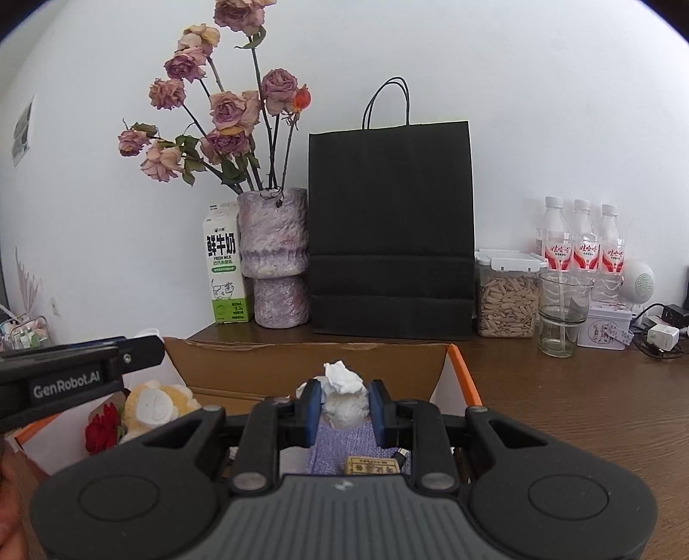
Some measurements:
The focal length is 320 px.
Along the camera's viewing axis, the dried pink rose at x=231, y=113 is 36.7cm out.
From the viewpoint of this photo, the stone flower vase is 50.1cm away.
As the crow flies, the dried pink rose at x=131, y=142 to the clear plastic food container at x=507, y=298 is 70.5cm.
